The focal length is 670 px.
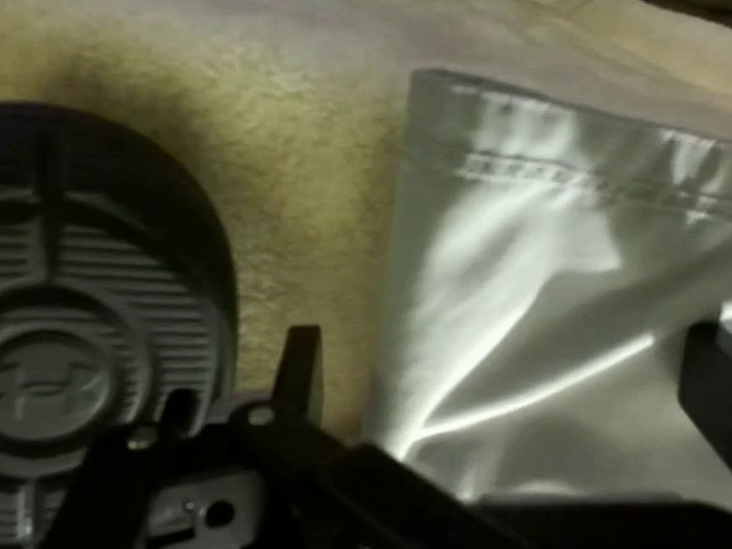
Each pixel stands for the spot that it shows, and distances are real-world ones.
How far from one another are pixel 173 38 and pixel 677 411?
147 mm

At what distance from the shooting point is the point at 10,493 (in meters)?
0.147

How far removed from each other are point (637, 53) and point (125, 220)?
12.94 inches

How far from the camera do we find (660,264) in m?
0.139

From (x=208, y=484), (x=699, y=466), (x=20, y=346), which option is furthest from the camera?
(x=699, y=466)

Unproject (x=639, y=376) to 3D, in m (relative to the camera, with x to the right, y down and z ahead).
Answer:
(0.065, 0.024, 0.156)

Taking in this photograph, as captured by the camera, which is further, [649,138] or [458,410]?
[458,410]

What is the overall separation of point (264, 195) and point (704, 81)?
273 mm

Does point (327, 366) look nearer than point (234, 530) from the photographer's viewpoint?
No

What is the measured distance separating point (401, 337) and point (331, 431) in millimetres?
56

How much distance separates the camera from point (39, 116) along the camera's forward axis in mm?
137

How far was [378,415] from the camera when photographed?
0.148 m

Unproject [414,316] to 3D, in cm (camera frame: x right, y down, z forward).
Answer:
(1.0, 0.9, 13.8)

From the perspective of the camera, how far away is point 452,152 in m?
0.126

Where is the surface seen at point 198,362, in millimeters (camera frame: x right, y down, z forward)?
(-38, 20, 152)

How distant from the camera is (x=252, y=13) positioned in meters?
0.154

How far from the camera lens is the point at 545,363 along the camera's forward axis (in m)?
0.151

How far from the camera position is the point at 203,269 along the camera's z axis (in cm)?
14.9

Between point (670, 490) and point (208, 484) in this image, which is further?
point (670, 490)

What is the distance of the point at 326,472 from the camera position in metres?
0.092

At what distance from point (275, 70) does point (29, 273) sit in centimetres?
6.7

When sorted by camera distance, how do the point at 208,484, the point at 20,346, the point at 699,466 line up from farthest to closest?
the point at 699,466 → the point at 20,346 → the point at 208,484

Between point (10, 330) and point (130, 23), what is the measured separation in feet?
0.233
